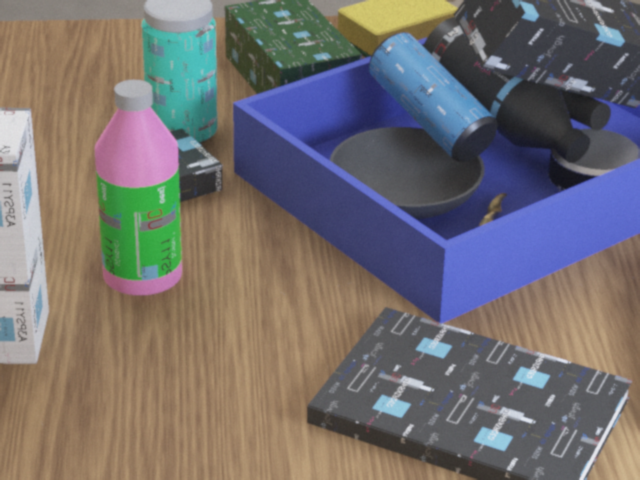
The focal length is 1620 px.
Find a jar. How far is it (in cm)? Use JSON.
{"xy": [181, 64], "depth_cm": 152.4}
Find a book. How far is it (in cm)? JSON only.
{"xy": [469, 402], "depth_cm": 123.2}
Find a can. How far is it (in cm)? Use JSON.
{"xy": [432, 97], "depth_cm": 147.7}
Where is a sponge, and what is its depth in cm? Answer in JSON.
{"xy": [390, 20], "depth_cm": 174.1}
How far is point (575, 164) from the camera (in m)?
1.49
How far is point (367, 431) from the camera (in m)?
1.21
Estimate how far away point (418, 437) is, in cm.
119.7
